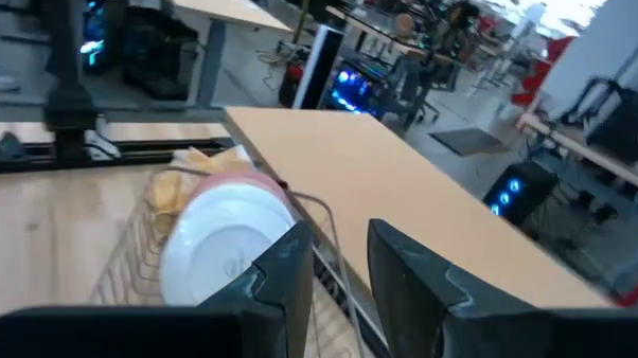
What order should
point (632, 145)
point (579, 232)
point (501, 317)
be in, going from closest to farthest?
point (501, 317) < point (632, 145) < point (579, 232)

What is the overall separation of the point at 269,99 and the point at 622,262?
325.8cm

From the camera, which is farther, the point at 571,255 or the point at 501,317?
the point at 571,255

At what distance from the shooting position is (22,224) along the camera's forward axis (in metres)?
0.55

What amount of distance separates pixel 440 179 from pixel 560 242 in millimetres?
2241

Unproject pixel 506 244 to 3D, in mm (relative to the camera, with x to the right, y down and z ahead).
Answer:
(557, 194, 1032)

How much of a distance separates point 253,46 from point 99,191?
3.85 m

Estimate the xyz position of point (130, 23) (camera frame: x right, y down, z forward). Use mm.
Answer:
(-1386, -1144, 2463)

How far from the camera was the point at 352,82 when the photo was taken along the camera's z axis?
283.0 cm

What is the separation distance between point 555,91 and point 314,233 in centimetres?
448.2

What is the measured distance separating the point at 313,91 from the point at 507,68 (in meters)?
3.77

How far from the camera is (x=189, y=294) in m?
0.51

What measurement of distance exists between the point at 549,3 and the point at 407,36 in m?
2.40

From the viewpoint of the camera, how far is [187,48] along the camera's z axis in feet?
7.81

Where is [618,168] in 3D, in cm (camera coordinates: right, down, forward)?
(181.6, -6.1, 211.1)

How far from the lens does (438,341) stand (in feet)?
0.21

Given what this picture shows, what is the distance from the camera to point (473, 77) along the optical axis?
15.946ft

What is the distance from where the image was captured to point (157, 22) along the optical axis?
242.1 centimetres

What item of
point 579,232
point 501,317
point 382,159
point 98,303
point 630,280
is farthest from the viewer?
point 579,232

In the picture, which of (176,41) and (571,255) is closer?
(176,41)

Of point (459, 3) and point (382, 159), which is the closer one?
point (382, 159)

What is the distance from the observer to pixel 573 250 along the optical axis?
2.78 meters

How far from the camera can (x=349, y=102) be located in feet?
9.52
